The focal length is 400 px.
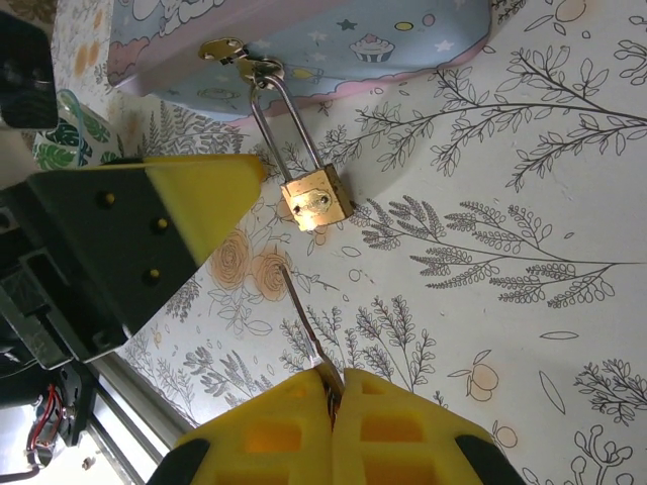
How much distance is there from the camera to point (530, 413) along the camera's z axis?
132 mm

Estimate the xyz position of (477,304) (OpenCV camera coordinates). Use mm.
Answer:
(56, 23, 146)

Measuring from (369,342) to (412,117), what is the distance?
100mm

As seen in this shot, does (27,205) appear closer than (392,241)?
Yes

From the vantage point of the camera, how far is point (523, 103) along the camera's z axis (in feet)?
0.467

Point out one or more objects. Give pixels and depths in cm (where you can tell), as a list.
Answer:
- slim silver key (305,325)
- padlock (316,197): 17.9 cm

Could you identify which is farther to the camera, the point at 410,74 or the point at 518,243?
the point at 410,74

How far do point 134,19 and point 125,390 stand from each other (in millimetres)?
273

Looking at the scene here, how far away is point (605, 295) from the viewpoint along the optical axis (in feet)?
0.399

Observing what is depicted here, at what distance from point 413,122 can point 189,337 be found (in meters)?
0.199

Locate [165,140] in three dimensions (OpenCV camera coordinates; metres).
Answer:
(-0.128, -0.080, 0.312)

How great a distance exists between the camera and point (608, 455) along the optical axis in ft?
0.386

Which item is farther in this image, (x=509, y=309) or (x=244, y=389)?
(x=244, y=389)

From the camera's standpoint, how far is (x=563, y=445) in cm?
12.5

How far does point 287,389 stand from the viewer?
8.0 centimetres

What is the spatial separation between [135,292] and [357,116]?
0.412 feet

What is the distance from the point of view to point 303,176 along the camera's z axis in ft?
0.592

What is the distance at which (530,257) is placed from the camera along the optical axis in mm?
136
